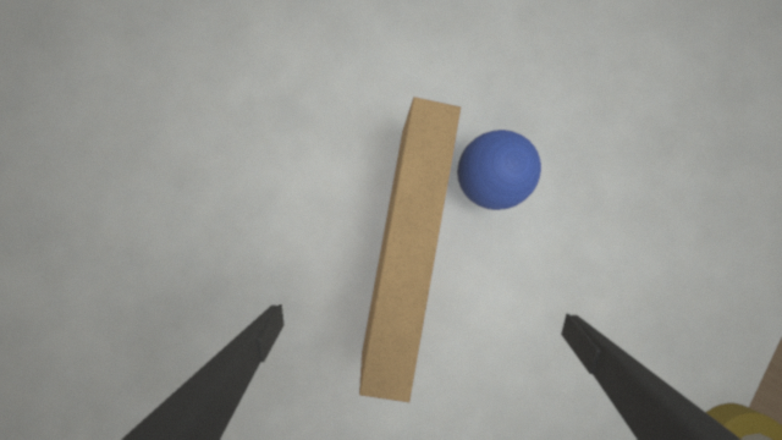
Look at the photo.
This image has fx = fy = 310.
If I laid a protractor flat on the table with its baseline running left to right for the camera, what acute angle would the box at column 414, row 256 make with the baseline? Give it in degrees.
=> 80°
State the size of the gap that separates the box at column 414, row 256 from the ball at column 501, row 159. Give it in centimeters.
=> 1.6 cm
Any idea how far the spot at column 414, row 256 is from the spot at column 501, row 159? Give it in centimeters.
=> 9.7 cm
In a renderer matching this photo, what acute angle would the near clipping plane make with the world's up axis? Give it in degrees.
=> 85°
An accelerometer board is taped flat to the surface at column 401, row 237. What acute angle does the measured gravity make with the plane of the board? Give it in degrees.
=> 90°
